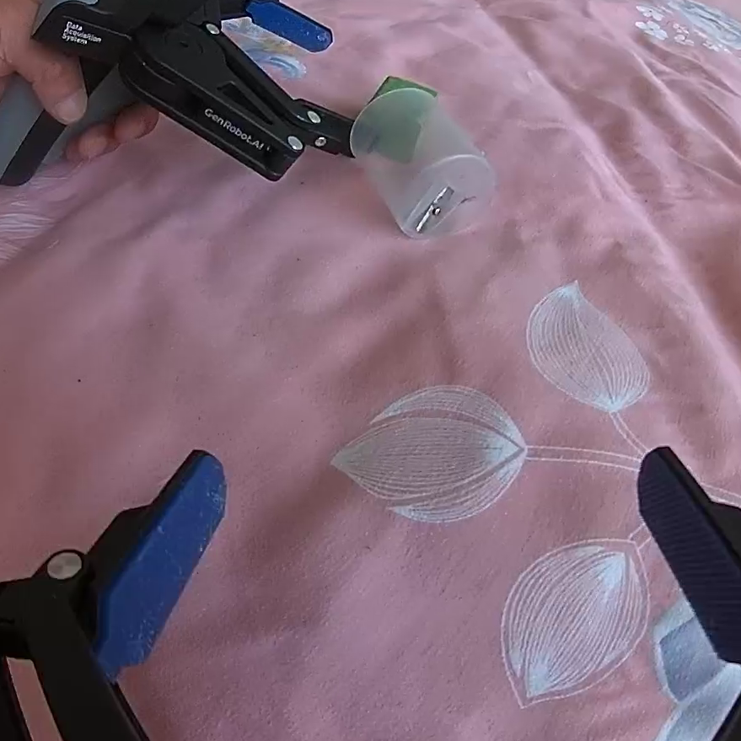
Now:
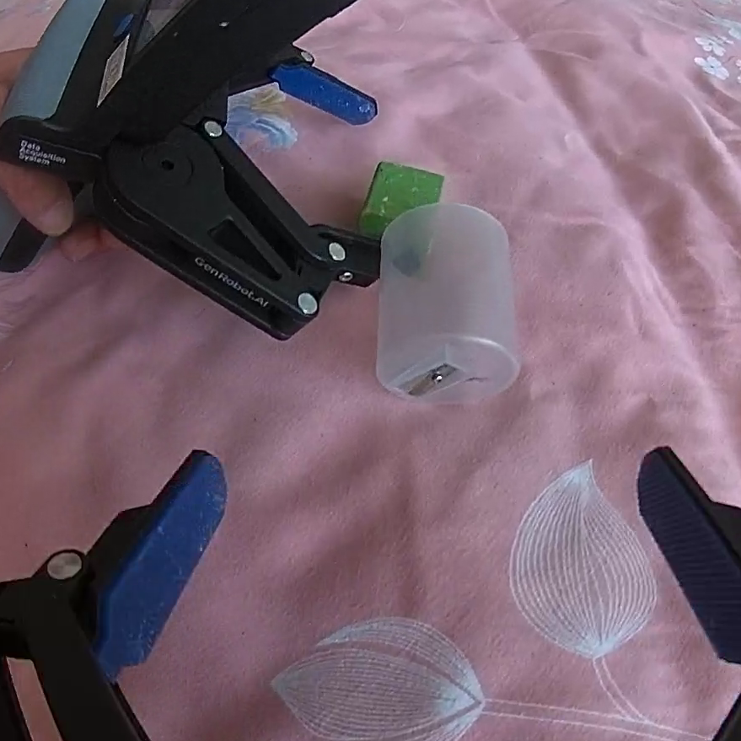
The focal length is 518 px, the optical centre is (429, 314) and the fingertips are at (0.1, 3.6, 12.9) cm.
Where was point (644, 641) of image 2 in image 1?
[648, 405]
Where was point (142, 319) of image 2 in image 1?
[187, 198]
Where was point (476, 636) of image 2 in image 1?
[511, 392]
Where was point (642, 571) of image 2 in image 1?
[633, 354]
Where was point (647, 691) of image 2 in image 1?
[661, 443]
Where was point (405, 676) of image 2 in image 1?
[455, 434]
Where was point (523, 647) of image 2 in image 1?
[550, 400]
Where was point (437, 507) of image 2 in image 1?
[463, 305]
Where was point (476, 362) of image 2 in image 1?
[466, 178]
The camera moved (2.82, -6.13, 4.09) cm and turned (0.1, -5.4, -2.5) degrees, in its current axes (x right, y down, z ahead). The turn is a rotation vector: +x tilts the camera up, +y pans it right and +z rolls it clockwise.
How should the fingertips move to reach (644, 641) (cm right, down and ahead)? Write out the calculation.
Same point in image 1: (648, 405)
Lens distortion: too large to triangulate
Depth ≈ 12.2 cm
Right of the camera ≈ 6.4 cm
Down from the camera ≈ 9.7 cm
Offset = (right, down, depth) - fingertips = (6.4, 9.7, 12.2) - (0.1, 3.6, 12.9) = (6.3, 6.1, -0.7) cm
Is that point where the fingertips would close? no
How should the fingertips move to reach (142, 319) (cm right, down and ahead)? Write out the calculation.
Same point in image 1: (187, 198)
Lens distortion: too large to triangulate
Depth ≈ 19.3 cm
Right of the camera ≈ -12.0 cm
Down from the camera ≈ 0.2 cm
Offset = (right, down, depth) - fingertips = (-12.0, 0.2, 19.3) - (0.1, 3.6, 12.9) = (-12.1, -3.4, 6.4) cm
Is that point where the fingertips would close? no
